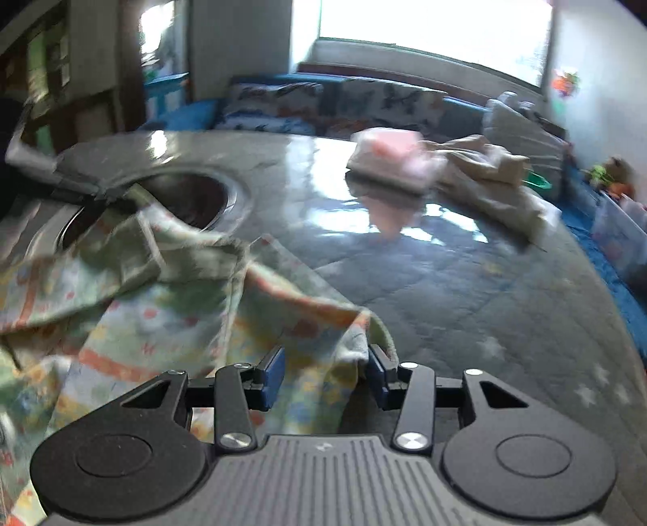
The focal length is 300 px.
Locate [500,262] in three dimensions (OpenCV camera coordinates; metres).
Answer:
(0.186, -0.020, 0.279)

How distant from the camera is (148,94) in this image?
2.338 m

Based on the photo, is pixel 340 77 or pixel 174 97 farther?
pixel 174 97

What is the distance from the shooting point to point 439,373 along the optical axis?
17.9 centimetres

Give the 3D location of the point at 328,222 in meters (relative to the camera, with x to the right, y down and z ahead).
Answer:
(0.004, -0.060, 0.304)

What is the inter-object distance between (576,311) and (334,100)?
1.770 m

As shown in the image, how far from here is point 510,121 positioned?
4.507 ft

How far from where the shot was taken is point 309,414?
0.139 meters

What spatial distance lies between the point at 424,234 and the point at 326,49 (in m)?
2.469

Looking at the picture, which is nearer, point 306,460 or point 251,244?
point 306,460

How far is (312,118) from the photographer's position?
1.634m

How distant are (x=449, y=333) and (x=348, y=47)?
2570 millimetres

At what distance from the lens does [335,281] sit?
0.238m

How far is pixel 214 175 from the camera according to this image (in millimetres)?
386

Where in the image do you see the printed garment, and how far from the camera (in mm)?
(170,291), 188 mm

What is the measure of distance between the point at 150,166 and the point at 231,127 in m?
1.336

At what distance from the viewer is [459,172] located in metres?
0.386

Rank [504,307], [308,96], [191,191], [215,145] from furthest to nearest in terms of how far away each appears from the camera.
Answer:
[308,96] > [215,145] > [191,191] > [504,307]
